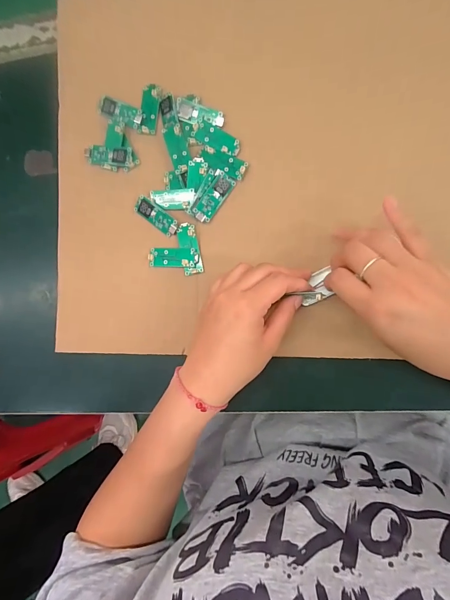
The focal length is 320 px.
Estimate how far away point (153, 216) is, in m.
0.321
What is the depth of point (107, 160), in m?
0.331
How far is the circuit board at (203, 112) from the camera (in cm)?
31.8
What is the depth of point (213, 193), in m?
0.312
